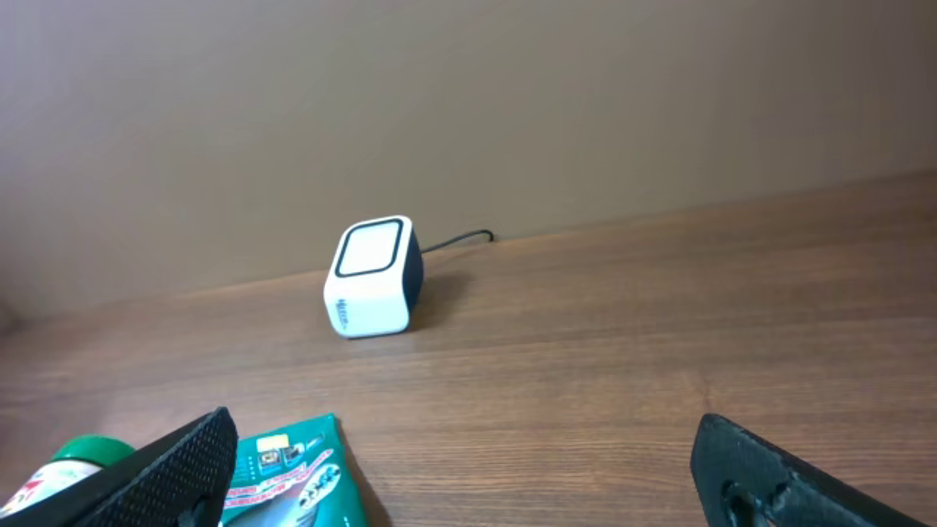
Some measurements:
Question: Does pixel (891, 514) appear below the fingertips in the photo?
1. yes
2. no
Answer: 1. yes

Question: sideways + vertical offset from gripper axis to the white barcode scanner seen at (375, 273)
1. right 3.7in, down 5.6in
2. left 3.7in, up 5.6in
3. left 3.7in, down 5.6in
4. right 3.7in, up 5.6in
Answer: 3. left 3.7in, down 5.6in

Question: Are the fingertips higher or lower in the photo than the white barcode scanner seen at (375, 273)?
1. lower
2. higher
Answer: 1. lower

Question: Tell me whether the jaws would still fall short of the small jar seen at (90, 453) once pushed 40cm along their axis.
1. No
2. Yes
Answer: 1. No

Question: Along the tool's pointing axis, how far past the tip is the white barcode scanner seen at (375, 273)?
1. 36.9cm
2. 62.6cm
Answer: 1. 36.9cm

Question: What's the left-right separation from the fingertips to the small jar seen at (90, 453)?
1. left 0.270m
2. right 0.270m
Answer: 1. left 0.270m

